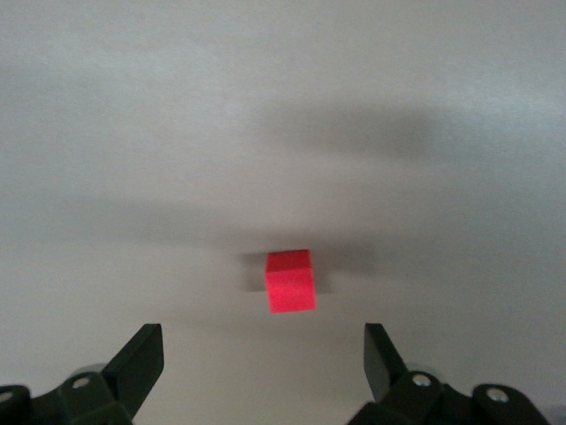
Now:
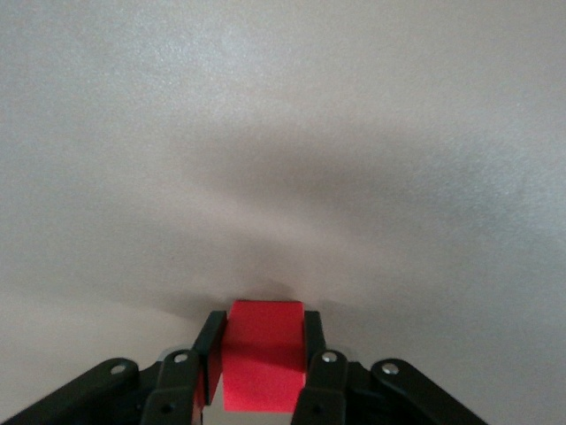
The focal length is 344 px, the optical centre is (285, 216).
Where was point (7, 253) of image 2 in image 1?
[144, 262]
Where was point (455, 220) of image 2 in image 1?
[386, 179]
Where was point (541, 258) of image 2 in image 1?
[443, 189]
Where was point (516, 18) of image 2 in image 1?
[385, 65]
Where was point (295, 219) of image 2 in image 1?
[297, 202]
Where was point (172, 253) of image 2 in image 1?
[234, 239]
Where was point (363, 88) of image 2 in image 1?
[314, 123]
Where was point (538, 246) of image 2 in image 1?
[439, 182]
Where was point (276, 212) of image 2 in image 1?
[286, 201]
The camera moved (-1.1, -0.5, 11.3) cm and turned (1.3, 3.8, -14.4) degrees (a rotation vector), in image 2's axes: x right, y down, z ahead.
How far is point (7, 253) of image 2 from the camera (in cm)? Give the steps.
In image 1: (144, 262)
Lens distortion: small
Without the rotation = (144, 262) rotated by (-1.3, -3.8, 14.4) degrees = (108, 231)
Disparity in x = 108 - 7 = 101 px
Pixels from centre = 108 - 285 = -177 px
Depth = (focal length * move right - pixels from centre * move ahead) / disparity = (344 * (-1.1) - (-177) * 11.3) / 101 = (-378.4 - (-2000.1)) / 101 = 1621.7 / 101 = 16.1 cm
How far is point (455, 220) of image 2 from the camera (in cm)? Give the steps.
In image 1: (386, 179)
Lens distortion: small
Without the rotation = (386, 179) rotated by (-1.3, -3.8, 14.4) degrees = (367, 210)
Disparity in x = 367 - 455 = -88 px
Pixels from centre = 367 - 285 = 82 px
Depth = (focal length * move right - pixels from centre * move ahead) / disparity = (344 * (-1.1) - 82 * 11.3) / (-88) = (-378.4 - 926.6) / (-88) = -1305 / (-88) = 14.8 cm
